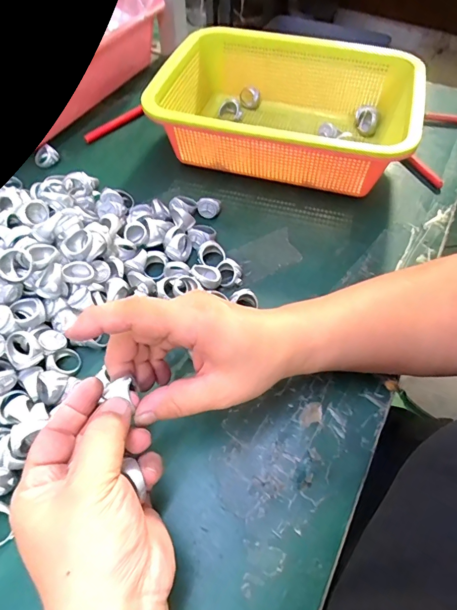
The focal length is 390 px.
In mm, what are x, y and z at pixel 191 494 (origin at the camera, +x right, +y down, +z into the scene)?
(-25, 126, 261)

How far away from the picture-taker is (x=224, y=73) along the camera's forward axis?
0.479 meters

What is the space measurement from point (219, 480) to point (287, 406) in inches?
2.78

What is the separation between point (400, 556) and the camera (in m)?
0.173

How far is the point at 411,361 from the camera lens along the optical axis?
27.2 centimetres

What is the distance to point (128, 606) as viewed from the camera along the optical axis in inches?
6.58

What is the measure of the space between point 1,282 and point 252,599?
10.69 inches

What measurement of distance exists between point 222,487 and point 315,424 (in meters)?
0.079

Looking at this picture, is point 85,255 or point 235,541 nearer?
point 235,541

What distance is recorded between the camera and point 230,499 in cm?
25.7

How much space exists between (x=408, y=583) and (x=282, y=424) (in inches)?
5.15

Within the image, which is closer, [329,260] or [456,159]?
[329,260]

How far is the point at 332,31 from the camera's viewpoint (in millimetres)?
1666

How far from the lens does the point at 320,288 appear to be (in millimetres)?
355

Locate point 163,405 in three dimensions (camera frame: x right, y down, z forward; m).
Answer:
(-0.038, 0.058, 0.228)

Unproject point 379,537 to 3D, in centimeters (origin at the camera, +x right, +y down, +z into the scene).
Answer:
(7.3, 11.3, 19.1)

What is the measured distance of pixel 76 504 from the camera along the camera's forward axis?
0.176 meters

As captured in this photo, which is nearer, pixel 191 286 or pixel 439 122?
pixel 191 286

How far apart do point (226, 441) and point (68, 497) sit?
0.123m

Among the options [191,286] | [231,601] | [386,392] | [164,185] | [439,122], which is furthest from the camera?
[439,122]

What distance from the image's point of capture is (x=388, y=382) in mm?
302

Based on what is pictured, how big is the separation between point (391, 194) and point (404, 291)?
0.190m

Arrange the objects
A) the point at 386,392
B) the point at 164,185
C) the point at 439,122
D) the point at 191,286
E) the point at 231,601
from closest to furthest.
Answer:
1. the point at 231,601
2. the point at 386,392
3. the point at 191,286
4. the point at 164,185
5. the point at 439,122
